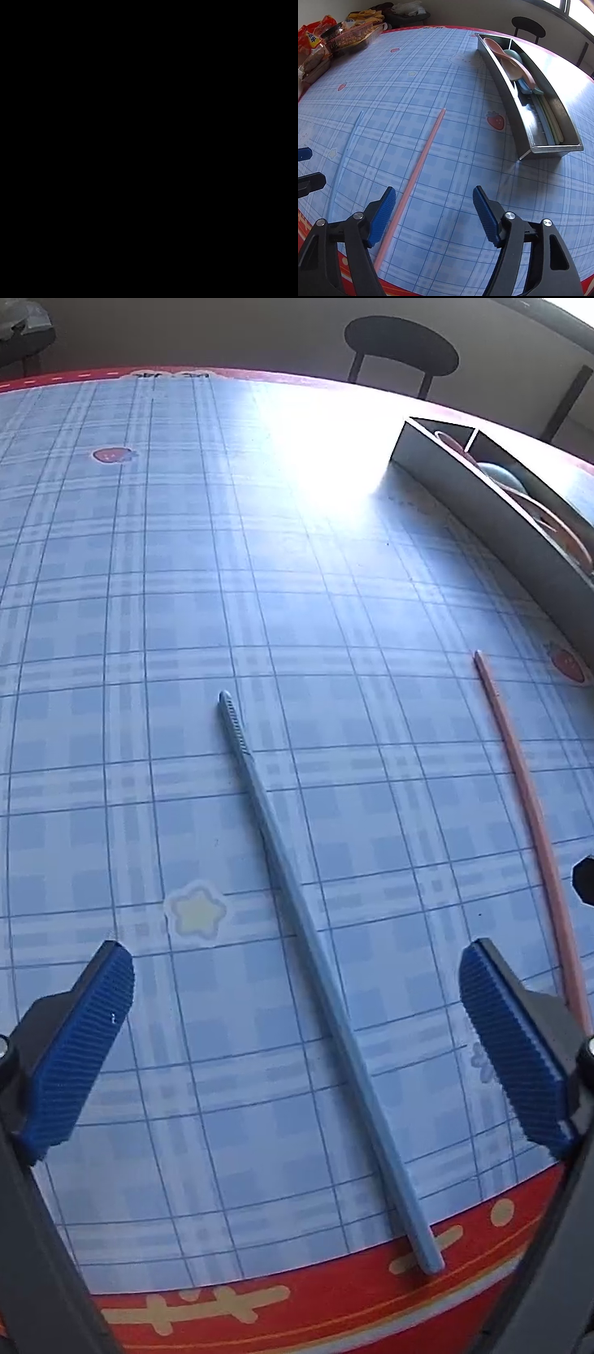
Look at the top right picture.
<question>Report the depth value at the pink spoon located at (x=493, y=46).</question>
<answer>approximately 21.8 centimeters</answer>
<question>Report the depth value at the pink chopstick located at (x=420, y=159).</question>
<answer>approximately 15.6 centimeters</answer>
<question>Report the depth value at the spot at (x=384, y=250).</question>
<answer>approximately 11.3 centimeters</answer>
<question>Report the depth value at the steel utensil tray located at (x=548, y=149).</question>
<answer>approximately 11.4 centimeters</answer>
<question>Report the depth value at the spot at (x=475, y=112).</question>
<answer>approximately 18.3 centimeters</answer>
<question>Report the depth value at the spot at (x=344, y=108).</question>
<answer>approximately 20.1 centimeters</answer>
